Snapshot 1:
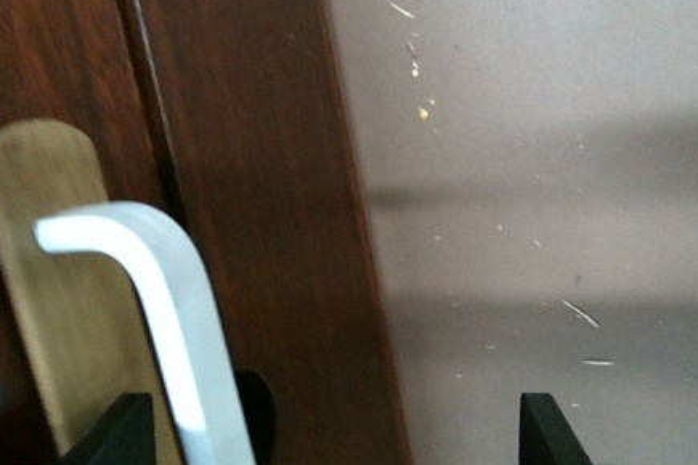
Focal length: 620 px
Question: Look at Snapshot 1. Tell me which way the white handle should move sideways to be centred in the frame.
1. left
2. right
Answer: 2.

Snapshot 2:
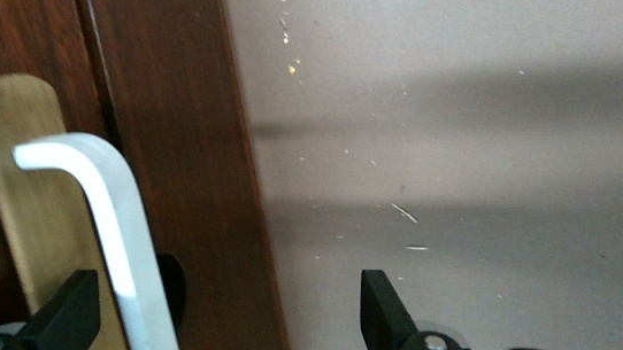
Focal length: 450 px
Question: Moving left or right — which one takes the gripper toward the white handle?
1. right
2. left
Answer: 2.

